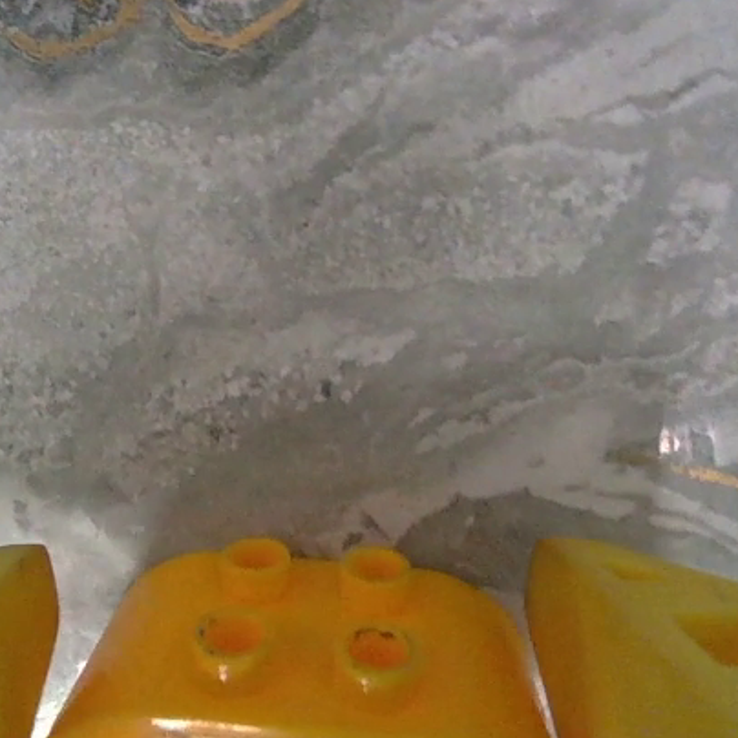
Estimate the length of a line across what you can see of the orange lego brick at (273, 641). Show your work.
Real size ~ 5.4 cm
Endpoints: (101, 641), (519, 641)
Size in pixels = 519 - 101 = 418 px
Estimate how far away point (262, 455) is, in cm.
10.0
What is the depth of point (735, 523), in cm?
9.4
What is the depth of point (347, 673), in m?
0.074
